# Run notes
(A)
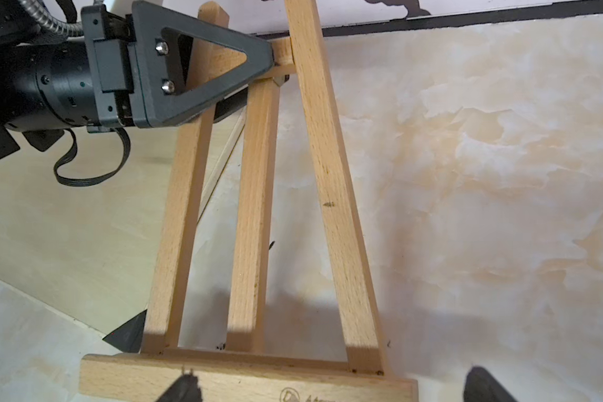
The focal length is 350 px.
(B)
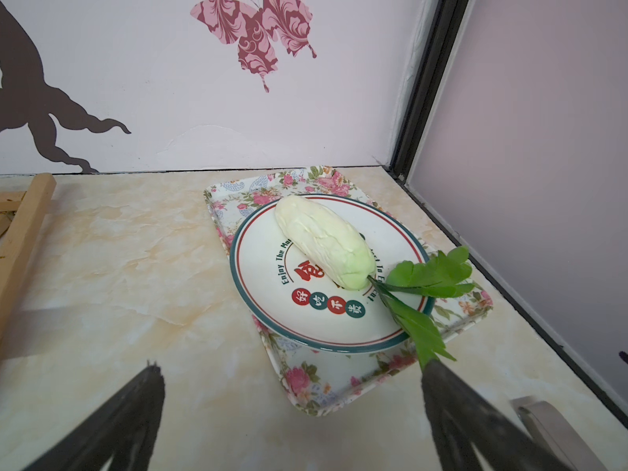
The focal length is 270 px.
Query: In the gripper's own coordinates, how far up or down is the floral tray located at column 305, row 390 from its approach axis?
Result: 10.0 centimeters down.
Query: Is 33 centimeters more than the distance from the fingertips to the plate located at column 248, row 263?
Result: Yes.
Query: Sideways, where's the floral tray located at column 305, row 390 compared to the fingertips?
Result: 0.8 centimeters to the right.
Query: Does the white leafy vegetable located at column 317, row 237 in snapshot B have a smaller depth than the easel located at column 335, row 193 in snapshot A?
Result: No.
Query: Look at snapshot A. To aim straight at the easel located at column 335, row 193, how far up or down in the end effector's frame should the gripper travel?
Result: 0.4 centimeters up.
